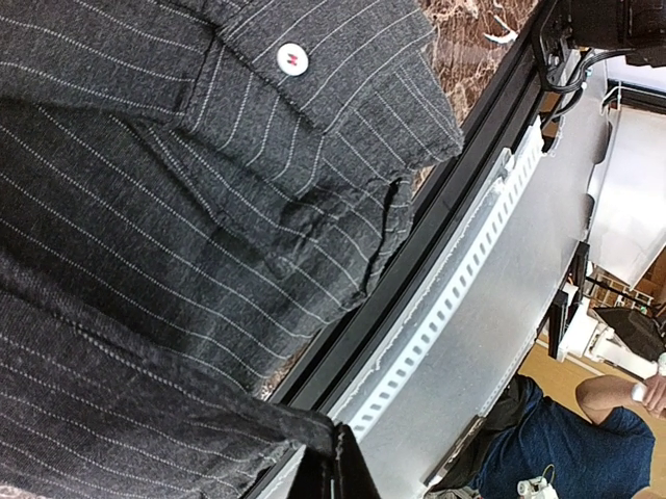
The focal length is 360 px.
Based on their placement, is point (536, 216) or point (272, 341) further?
point (536, 216)

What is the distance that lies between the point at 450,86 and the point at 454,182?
6.2cm

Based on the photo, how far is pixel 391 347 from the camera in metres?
0.235

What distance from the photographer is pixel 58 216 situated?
3.51 inches

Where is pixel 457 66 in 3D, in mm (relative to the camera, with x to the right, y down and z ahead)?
(80, -111, 184)

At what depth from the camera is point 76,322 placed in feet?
0.277

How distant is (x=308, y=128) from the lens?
0.121 m

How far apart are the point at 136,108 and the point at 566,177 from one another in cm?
48.3

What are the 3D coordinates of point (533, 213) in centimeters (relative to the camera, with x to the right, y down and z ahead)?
(22.2, -3.9, 33.2)

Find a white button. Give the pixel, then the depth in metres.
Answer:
(292, 59), 0.106 metres

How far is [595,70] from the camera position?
0.377m

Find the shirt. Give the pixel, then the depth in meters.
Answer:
(157, 208), 0.107 meters

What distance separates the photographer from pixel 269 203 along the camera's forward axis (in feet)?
0.432

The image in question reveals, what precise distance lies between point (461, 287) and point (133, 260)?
0.788ft

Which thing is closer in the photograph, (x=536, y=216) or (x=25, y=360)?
(x=25, y=360)

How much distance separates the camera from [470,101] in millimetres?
202

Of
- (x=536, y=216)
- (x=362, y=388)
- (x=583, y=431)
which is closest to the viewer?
(x=362, y=388)

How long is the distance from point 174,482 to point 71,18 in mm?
154

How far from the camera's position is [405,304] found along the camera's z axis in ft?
0.751
